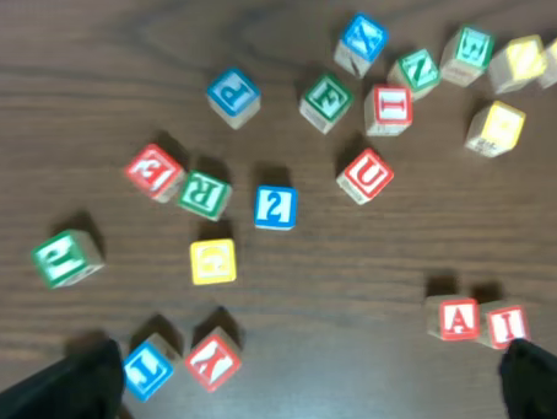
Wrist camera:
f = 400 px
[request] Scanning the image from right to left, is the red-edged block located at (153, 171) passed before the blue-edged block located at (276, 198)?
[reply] no
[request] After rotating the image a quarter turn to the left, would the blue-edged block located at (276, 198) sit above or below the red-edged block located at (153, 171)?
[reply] above
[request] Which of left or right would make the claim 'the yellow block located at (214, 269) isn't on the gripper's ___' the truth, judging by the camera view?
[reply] right
